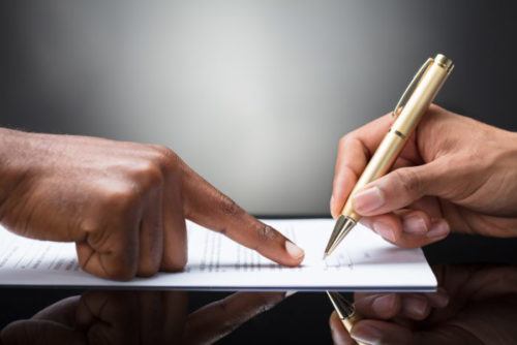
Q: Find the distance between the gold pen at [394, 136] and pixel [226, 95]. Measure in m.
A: About 0.199 meters
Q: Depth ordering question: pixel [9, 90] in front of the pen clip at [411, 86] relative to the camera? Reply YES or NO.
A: NO
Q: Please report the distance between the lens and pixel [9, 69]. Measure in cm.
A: About 70.3 centimeters
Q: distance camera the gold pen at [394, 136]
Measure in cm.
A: About 52.4 centimeters
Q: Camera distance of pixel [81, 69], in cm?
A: About 70.2 centimeters
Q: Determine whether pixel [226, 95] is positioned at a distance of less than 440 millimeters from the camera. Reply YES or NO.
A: NO
